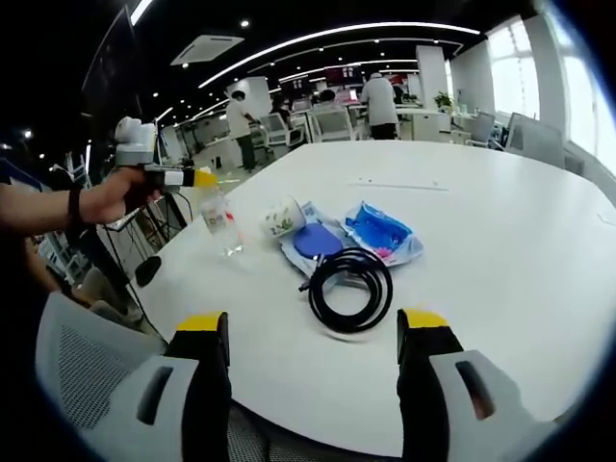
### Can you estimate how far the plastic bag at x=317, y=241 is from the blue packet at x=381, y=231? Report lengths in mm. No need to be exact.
118 mm

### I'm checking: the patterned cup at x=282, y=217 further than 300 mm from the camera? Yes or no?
yes

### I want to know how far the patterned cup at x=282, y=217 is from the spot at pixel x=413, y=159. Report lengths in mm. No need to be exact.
602 mm

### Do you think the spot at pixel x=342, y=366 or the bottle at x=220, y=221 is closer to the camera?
the spot at pixel x=342, y=366

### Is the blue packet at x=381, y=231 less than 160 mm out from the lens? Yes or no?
no

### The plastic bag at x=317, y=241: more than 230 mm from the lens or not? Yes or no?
yes

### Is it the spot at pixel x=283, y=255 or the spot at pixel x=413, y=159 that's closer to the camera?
the spot at pixel x=283, y=255

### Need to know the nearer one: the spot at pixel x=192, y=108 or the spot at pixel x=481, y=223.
the spot at pixel x=481, y=223

